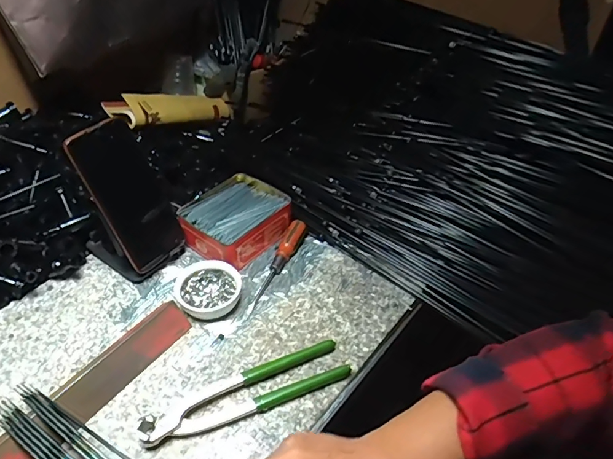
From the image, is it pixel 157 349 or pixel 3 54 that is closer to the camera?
pixel 157 349

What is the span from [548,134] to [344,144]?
0.237m

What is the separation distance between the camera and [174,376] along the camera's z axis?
1.368 ft

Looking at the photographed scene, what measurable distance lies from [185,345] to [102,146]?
0.232 m

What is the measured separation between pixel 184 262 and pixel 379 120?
1.070 feet

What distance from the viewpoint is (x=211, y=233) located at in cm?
53.2

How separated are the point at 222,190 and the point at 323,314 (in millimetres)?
222

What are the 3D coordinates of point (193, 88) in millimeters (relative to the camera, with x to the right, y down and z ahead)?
(-211, -258, 811)

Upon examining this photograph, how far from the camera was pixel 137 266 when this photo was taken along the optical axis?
19.33 inches

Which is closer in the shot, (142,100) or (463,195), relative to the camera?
(463,195)

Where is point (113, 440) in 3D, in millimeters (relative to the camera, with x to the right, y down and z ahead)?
(-171, 188, 366)

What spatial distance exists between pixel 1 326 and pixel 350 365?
15.12 inches

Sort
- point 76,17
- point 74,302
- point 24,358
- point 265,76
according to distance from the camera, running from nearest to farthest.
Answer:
point 24,358 < point 74,302 < point 76,17 < point 265,76

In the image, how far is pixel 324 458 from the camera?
0.295 meters

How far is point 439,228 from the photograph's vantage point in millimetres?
556

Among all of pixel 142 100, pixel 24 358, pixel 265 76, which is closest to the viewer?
pixel 24 358

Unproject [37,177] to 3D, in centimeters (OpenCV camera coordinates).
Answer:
(-34.2, -6.6, 52.7)

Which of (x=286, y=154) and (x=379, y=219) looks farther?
(x=286, y=154)

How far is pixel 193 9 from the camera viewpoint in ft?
2.430

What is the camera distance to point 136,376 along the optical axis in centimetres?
41.4

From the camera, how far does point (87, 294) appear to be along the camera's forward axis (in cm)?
49.2

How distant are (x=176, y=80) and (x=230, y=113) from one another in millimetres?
111

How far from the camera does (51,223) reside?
517 millimetres
